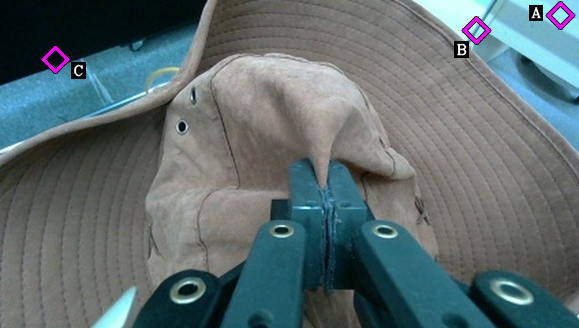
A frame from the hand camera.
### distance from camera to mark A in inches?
41.3

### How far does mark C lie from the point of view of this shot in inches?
47.6

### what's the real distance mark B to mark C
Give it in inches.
69.7

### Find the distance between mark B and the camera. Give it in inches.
49.9

